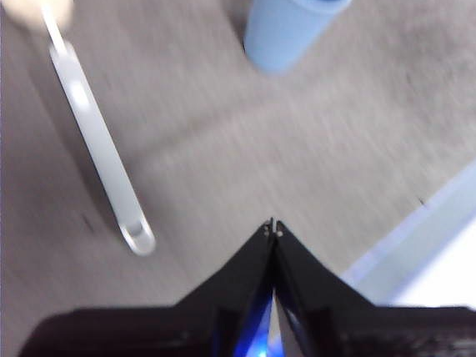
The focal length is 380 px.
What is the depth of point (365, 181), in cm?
38.8
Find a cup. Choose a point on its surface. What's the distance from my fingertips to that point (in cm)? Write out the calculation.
Where the fingertips would meet: at (272, 233), depth ~ 13.3 cm
Cup: at (288, 23), depth ~ 33.1 cm
Ahead = object depth - fingertip depth = 33.1 - 13.3 = 19.8 cm
Right of the fingertips ~ 1.3 cm
Down from the fingertips ~ -14.4 cm
Distance = sqrt(ahead**2 + right**2 + down**2) = sqrt(19.8**2 + 1.3**2 + (-14.4)**2) = 24.5 cm
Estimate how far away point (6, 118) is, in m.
0.292
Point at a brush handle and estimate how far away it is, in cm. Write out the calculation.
Location: (134, 227)
Edges: (59, 52), (146, 254)
Apparent span = sqrt((146 - 59)**2 + (254 - 52)**2) = 220 px
Actual span ~ 17.6 cm
Distance = focal length * actual span / apparent span = 380 * 17.6 / 220 = 30.4 cm
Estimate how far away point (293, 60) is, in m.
0.393
